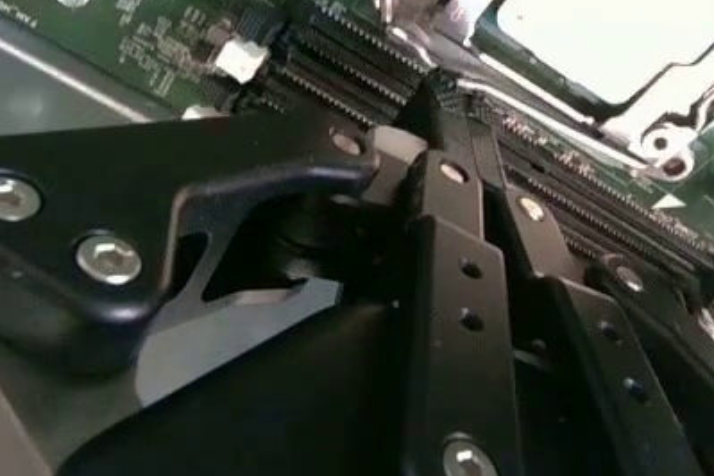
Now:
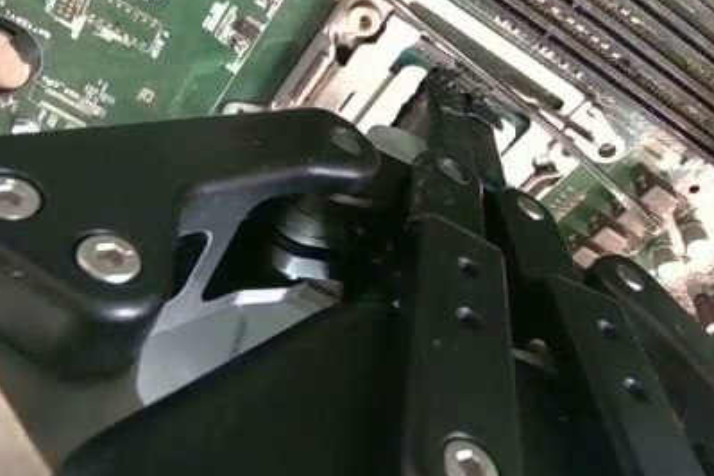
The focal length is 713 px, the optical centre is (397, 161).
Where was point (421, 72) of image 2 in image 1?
out of view
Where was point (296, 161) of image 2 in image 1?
on the gripper
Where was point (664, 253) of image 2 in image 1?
out of view
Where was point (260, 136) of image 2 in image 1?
on the gripper
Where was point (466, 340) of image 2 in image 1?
on the gripper
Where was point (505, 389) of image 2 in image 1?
on the gripper
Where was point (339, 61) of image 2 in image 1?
out of view
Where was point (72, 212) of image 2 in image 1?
on the gripper
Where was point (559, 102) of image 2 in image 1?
out of view
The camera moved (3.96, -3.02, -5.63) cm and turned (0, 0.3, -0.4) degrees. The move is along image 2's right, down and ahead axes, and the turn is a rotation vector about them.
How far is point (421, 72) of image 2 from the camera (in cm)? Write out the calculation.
In image 1: out of view, so can't triangulate
Estimated depth: about 18.9 cm
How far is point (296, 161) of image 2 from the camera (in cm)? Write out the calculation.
In image 1: it moves with the camera, so can't triangulate
Estimated depth: about 10.2 cm
